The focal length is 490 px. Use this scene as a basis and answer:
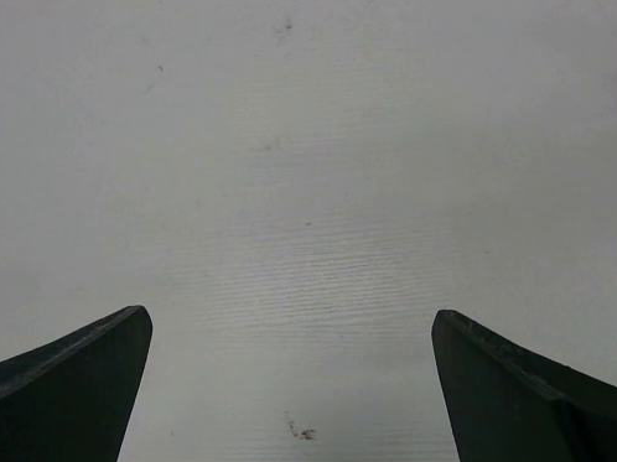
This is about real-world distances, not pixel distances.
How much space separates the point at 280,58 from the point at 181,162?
10.0 centimetres

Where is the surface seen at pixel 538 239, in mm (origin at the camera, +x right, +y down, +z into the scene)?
(142, 5, 297)

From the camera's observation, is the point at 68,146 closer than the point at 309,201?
No

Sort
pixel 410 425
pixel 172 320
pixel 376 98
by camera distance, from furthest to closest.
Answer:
pixel 376 98 → pixel 172 320 → pixel 410 425

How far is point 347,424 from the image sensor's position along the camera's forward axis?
282 mm

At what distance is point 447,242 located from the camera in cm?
30.2

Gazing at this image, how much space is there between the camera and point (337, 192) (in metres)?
0.317

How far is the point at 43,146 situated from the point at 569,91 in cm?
36.0

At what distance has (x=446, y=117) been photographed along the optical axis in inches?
12.68

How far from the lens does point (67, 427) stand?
0.321ft

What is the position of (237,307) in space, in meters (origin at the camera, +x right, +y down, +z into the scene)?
(-0.045, 0.049, 0.305)

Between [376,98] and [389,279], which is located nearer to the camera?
[389,279]

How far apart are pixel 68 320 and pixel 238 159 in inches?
6.11

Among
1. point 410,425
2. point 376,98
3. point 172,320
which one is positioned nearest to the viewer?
point 410,425

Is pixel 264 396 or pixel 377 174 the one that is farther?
pixel 377 174

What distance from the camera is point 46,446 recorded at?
0.090m

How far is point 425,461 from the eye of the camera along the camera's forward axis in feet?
0.896

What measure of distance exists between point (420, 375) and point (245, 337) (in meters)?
0.109

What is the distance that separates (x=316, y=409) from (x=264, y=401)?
0.106 ft

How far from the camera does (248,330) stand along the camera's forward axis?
301 millimetres

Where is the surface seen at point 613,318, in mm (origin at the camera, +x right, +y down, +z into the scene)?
(181, 52, 282)

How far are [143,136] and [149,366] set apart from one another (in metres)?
0.157

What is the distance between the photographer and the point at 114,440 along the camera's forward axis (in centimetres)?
12.1
